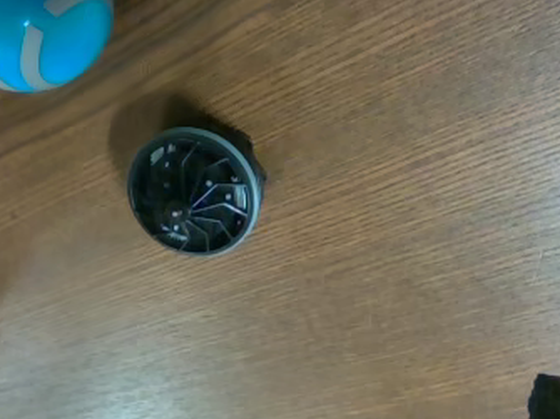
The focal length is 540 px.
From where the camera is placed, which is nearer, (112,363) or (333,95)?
(333,95)

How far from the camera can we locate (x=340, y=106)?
203 millimetres

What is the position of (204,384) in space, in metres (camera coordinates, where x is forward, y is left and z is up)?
(0.273, 0.039, -0.089)

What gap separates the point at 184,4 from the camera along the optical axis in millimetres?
196

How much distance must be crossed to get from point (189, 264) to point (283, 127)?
0.256 ft

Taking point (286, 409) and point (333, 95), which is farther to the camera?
point (286, 409)

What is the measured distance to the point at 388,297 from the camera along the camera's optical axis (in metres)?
0.234

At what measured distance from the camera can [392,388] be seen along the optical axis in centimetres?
25.4

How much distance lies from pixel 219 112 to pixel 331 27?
53 mm

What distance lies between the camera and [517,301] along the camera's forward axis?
0.738 feet

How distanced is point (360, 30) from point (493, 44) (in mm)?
44

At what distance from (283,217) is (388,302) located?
0.192ft

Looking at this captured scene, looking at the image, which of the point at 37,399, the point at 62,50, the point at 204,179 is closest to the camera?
the point at 62,50

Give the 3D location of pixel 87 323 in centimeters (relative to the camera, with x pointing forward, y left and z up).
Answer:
(26.9, 9.8, -5.8)

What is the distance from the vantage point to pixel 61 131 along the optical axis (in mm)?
226

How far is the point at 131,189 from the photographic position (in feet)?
0.676

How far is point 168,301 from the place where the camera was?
0.255 m

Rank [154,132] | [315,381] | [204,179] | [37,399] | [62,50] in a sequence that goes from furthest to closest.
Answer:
[37,399] > [315,381] > [154,132] > [204,179] > [62,50]

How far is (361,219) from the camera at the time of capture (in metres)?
0.221

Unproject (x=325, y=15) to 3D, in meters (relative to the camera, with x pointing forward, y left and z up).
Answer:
(0.191, -0.015, 0.068)

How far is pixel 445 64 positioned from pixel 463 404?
15.3cm

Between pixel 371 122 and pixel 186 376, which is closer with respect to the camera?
pixel 371 122
